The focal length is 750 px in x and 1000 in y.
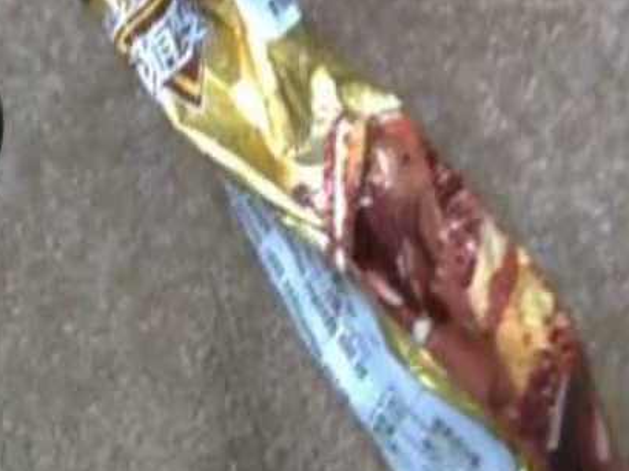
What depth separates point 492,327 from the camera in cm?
14.9

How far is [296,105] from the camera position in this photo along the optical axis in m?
0.153

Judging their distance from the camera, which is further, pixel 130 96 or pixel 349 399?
pixel 130 96

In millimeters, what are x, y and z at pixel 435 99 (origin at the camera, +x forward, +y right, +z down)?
(200, 32, -27)

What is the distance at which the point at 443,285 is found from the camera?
149 millimetres

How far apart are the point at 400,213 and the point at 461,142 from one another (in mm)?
54

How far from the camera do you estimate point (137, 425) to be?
18.5 cm

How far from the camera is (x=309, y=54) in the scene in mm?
154

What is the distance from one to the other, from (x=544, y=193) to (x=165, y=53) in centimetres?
10.0

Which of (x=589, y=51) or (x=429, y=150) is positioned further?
(x=589, y=51)

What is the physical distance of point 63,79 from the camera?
20.4cm

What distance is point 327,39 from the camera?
0.672ft

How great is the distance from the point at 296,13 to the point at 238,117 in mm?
21

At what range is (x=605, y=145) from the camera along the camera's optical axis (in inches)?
7.73

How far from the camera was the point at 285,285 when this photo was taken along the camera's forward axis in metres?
0.180

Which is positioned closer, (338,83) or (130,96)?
(338,83)

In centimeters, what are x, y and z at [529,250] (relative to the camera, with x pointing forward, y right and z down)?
(19.2, 5.3, 0.2)

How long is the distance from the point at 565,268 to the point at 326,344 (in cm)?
6.2

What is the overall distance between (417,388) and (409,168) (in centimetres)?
3.6

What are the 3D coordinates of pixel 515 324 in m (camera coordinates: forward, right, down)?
(0.149, 0.038, 0.012)

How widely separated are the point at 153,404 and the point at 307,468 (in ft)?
0.128
